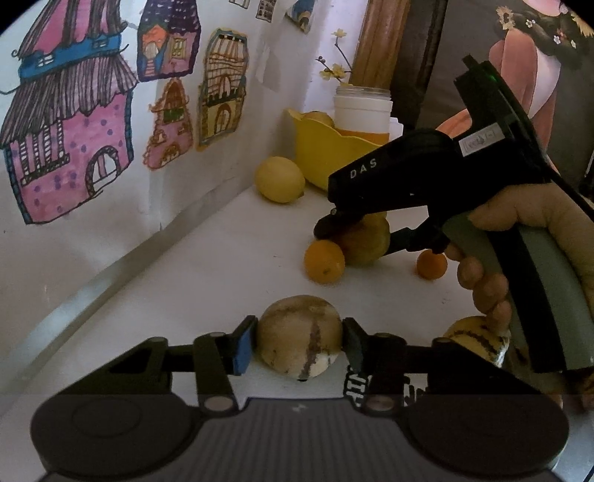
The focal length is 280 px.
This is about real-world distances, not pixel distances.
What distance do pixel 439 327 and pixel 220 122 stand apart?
25.6cm

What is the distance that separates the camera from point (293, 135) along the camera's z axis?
412 mm

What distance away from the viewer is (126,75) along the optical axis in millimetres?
97

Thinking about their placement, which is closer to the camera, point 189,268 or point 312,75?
point 189,268

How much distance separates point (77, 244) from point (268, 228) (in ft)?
0.620

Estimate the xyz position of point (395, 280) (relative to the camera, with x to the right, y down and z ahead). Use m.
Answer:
(0.092, 0.023, 0.252)

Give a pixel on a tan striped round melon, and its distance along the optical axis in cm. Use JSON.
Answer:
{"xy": [299, 336], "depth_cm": 12.9}

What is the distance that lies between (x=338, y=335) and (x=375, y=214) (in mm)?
131

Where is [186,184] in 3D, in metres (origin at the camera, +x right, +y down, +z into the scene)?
(-0.087, -0.056, 0.193)

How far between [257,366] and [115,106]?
0.164m

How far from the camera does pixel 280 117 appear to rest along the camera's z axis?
1.170 ft

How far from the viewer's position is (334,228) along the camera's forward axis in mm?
221

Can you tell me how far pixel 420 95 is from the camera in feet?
1.846

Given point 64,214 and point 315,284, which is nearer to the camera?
point 64,214

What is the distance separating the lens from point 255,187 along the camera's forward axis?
1.141ft

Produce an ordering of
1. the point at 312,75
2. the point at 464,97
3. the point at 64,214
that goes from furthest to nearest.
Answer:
the point at 312,75, the point at 464,97, the point at 64,214

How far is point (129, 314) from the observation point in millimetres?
149

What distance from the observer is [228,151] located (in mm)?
246
